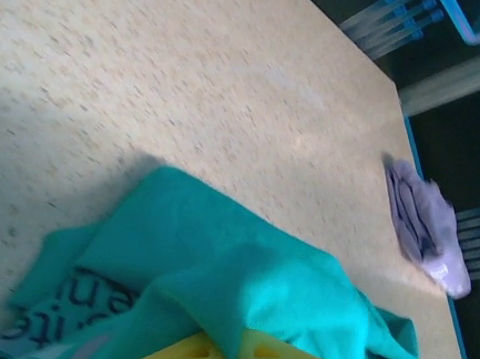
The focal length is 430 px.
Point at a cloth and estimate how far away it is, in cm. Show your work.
Location: (421, 215)
Opposite edges: (411, 166), (439, 283)
Span in pixels = √((439 − 411)² + (283 − 166)²) = 120 px
Physical span ≈ 18.0 cm
Depth = focal length × physical span ÷ span in pixels = 430 × 18.0 ÷ 120 = 64.5 cm
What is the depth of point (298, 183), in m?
0.441
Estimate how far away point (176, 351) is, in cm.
7.9
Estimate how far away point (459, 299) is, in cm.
75.5
